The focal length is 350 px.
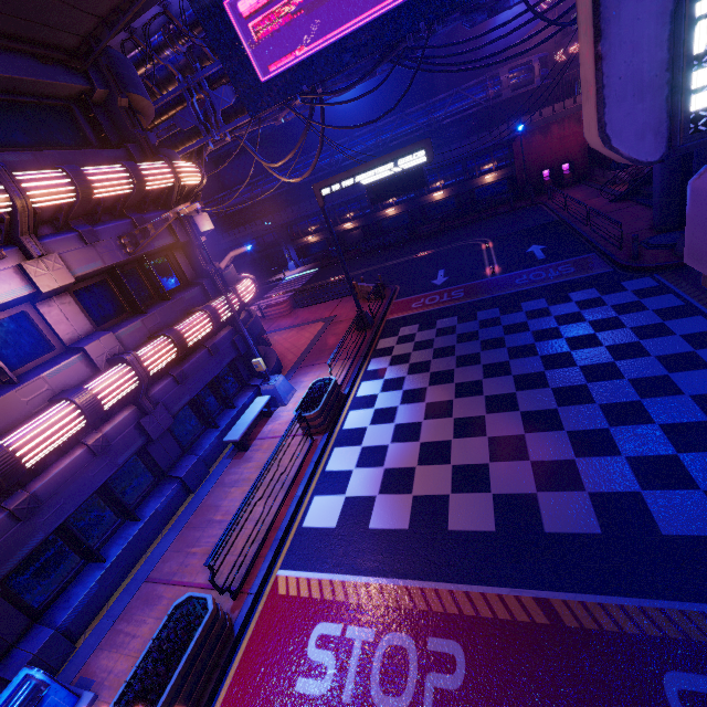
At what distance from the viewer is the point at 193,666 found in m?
6.12

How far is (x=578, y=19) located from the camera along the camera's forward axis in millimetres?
1573

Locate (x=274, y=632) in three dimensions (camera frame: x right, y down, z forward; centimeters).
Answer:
(-154, 544, 689)

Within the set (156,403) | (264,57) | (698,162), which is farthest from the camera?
(264,57)

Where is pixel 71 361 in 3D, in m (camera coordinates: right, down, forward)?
(-7.05, 0.21, 8.84)

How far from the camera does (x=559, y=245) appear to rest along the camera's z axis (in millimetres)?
20000

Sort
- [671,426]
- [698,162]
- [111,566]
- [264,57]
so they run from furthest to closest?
1. [264,57]
2. [698,162]
3. [111,566]
4. [671,426]

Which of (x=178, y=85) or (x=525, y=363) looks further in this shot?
(x=178, y=85)

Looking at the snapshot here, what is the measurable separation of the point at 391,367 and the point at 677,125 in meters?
13.0

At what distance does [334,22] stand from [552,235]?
1652cm

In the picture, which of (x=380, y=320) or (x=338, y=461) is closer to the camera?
(x=338, y=461)

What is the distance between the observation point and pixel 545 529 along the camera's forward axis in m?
6.84

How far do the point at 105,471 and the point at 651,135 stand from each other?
1152 centimetres

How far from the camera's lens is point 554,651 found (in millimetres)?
5277

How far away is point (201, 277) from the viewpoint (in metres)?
13.6

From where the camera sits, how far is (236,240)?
145 feet

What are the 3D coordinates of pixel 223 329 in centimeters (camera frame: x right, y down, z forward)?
(-517, -95, 1409)

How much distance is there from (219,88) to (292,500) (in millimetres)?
17455

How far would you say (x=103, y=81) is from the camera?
10.8m

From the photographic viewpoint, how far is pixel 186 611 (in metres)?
6.84

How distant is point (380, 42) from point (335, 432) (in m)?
14.6

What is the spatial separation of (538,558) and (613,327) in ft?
28.6

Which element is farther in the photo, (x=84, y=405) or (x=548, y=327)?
(x=548, y=327)
